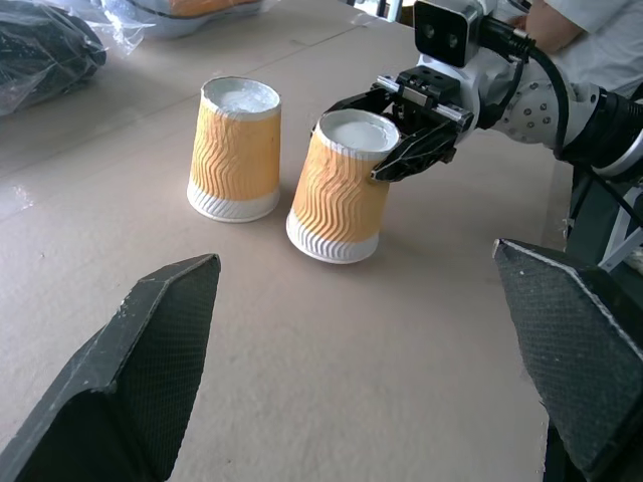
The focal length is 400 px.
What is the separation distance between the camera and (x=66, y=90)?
373mm

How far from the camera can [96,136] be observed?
33.7 centimetres

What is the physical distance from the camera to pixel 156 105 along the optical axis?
38.9 cm

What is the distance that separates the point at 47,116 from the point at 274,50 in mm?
303

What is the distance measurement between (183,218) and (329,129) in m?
0.126

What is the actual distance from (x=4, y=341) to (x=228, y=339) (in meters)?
0.113

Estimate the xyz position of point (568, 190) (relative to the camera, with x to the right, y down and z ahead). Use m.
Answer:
(0.268, -0.058, 0.425)

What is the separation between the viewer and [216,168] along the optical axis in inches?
10.93

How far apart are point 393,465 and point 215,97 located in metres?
0.244

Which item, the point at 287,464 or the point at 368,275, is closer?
the point at 287,464

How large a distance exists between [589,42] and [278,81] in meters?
0.870

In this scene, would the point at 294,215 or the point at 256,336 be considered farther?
the point at 294,215

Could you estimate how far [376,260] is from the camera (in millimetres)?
299

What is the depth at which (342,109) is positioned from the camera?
0.261m

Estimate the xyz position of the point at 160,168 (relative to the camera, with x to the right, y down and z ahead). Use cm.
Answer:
(-13.3, -6.2, 32.4)

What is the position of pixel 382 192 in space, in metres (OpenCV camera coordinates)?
(0.040, -0.034, 0.260)

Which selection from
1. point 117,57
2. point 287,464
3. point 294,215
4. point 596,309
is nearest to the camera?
point 596,309

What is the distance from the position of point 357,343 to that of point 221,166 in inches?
5.99

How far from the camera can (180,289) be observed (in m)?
0.076

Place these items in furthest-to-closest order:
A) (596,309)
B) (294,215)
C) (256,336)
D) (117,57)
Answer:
(117,57), (294,215), (256,336), (596,309)

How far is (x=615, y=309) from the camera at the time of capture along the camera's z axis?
0.205 ft

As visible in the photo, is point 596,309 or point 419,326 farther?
point 419,326

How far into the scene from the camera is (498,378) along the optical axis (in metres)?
0.246
